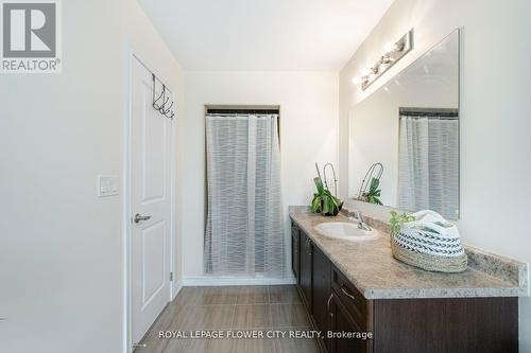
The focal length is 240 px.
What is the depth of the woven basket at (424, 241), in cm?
103.5
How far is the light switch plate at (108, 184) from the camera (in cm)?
137.4
